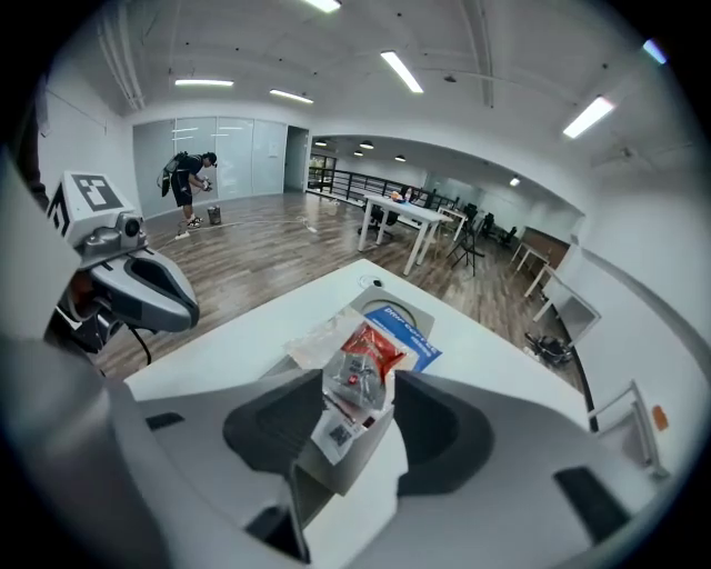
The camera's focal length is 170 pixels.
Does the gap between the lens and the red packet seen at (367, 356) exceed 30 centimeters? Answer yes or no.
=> no
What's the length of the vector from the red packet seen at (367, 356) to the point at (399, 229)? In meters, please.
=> 3.78 meters
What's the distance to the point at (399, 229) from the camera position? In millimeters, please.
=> 3540 millimeters
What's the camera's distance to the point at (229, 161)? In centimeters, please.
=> 320 centimeters
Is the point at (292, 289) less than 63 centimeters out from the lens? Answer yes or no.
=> no
